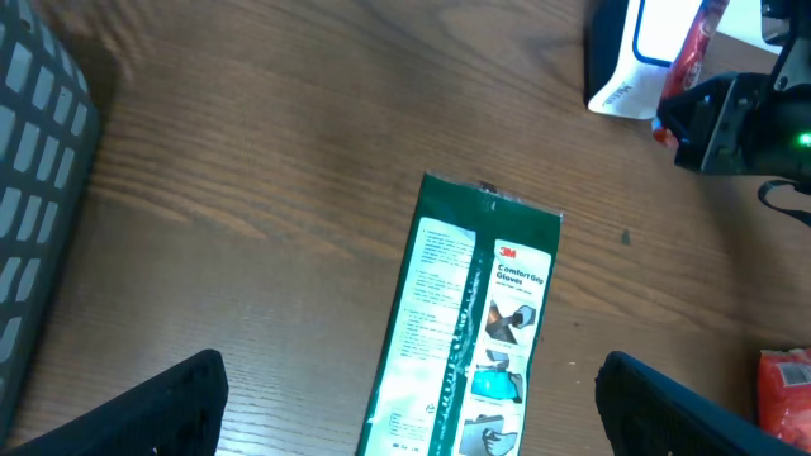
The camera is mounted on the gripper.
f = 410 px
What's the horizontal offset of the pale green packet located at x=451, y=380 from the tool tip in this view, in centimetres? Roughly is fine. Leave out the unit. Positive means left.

-4

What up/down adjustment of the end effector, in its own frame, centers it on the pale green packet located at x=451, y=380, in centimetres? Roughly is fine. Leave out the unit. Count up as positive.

-19

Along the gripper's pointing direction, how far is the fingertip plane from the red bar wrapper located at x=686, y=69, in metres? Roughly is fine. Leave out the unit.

0.30

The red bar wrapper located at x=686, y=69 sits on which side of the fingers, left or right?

right

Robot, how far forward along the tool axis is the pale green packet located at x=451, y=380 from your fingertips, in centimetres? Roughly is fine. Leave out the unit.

18

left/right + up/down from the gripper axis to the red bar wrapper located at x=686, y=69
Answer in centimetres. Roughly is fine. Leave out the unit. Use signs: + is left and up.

(-23, 4)

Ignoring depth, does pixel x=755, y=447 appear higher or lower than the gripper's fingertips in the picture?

lower

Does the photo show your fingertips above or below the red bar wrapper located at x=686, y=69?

below

